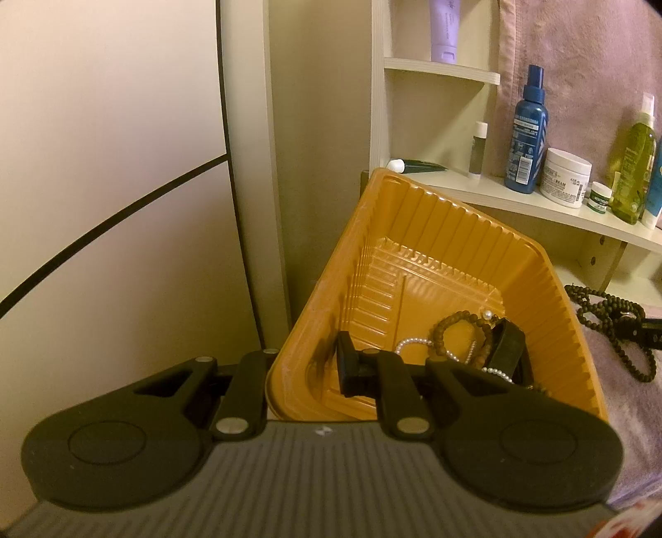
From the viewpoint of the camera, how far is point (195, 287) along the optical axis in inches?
15.96

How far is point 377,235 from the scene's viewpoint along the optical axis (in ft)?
1.00

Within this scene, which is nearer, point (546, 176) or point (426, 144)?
point (546, 176)

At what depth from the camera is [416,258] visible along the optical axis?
309 millimetres

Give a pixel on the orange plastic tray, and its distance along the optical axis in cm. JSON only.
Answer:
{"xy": [447, 231], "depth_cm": 30.1}

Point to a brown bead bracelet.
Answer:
(455,326)

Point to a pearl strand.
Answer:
(413, 340)

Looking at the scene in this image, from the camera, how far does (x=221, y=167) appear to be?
406 millimetres

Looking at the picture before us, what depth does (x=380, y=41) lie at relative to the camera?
0.24 meters

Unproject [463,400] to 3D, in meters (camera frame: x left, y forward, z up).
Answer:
(-0.034, 0.065, -0.033)

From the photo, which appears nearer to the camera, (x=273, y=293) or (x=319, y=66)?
(x=319, y=66)

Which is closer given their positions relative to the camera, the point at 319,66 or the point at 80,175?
the point at 80,175

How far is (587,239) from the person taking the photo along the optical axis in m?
0.34

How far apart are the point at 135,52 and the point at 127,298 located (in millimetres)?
266

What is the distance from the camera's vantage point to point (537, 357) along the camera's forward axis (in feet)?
0.68

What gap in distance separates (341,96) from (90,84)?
12.51 inches

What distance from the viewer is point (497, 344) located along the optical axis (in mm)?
198

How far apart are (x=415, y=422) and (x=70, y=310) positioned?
30.6 cm

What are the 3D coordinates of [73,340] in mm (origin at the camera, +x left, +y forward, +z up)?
(247, 222, -73)

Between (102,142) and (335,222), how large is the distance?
1.204 ft
